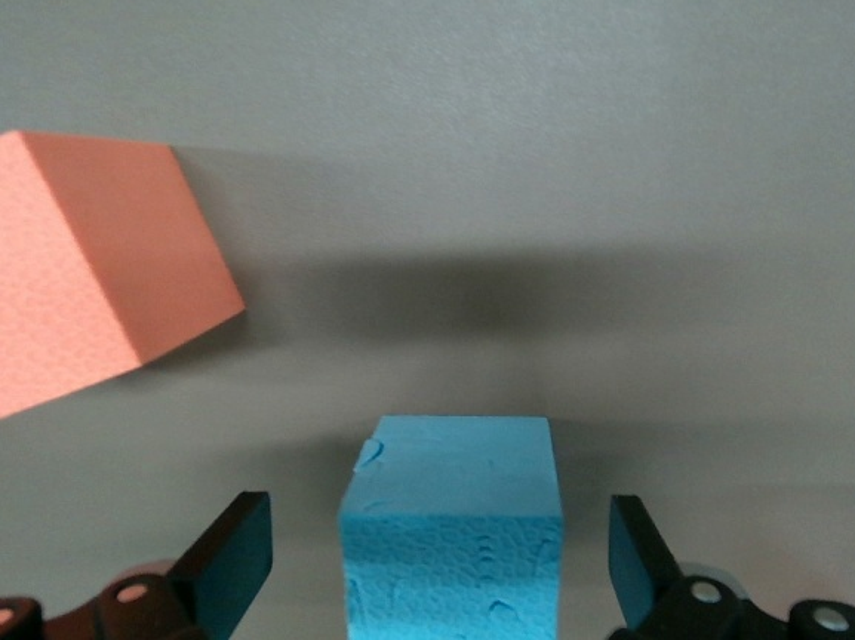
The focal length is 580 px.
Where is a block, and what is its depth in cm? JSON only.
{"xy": [449, 514], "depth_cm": 14.7}
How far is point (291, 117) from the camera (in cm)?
18.5
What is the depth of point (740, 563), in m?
0.217
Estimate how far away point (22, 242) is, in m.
0.132
